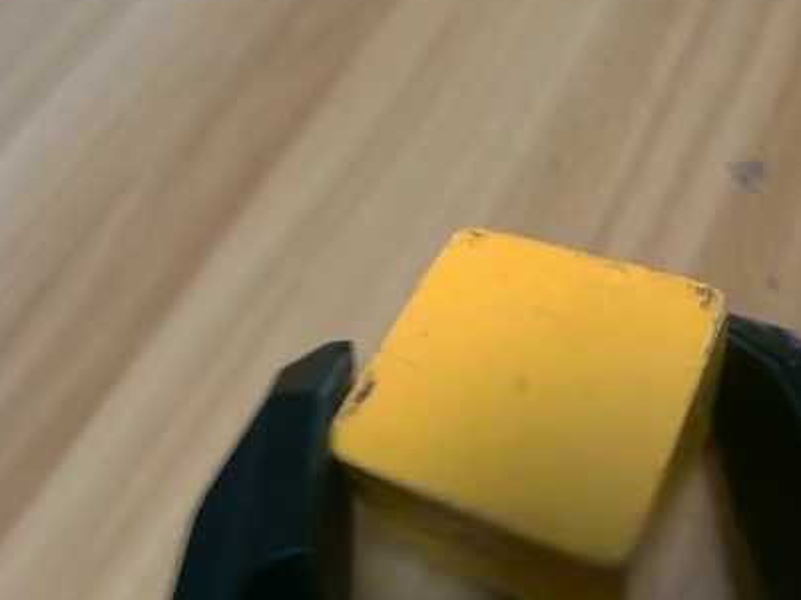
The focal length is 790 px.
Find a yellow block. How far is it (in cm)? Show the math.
Position in the image: (515, 429)
Edge pixels: (381, 348), (676, 469)
Apparent size = √((676 − 381)² + (469 − 348)²) = 319 px
True size ≈ 4.0 cm
Distance = focal length × true size / apparent size = 790 × 4.0 / 319 = 9.9 cm
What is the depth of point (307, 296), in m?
0.169
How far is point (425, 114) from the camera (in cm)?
19.0
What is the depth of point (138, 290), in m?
0.182
